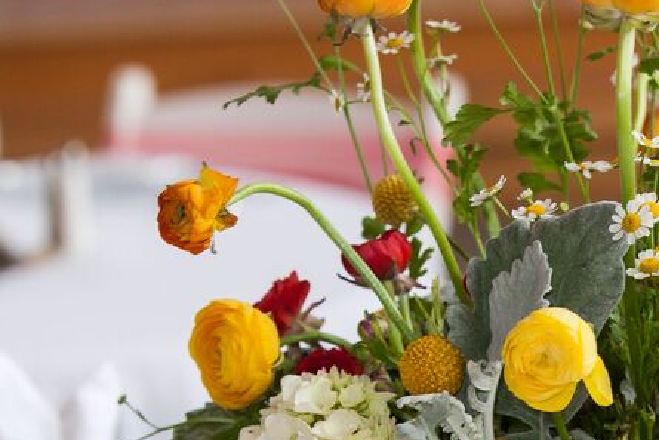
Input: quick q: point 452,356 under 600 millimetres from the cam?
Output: No
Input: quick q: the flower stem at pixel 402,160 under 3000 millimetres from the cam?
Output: Yes
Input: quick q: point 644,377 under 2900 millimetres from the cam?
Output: Yes
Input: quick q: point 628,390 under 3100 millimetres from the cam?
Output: Yes
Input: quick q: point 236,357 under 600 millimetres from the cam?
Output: No
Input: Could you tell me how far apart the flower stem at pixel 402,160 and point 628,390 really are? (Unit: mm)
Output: Measured point to point, the flower stem at pixel 402,160 and point 628,390 are 148 millimetres apart.
